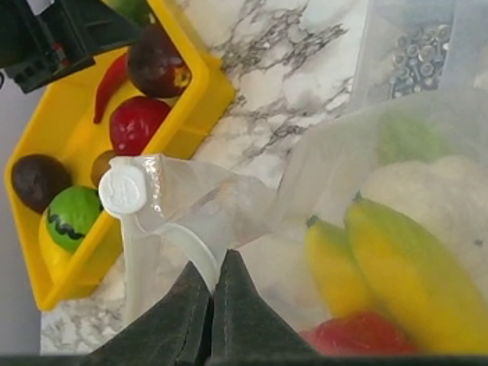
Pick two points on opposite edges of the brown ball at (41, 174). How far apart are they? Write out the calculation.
Real size ≈ 7.2 cm
Edge pixels: (18, 197), (57, 160)
Size in the image = sqrt((57 - 18)^2 + (197 - 160)^2) = 54 px
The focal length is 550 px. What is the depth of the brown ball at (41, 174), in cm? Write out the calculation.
Distance = focal length * real size / size in the image = 550 * 7.2 / 54 = 73.3 cm
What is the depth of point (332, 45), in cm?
46.7
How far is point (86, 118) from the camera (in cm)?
74.9
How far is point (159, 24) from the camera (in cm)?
56.3
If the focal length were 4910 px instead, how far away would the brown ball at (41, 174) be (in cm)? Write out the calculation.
Distance = focal length * real size / size in the image = 4910 * 7.2 / 54 = 654.7 cm
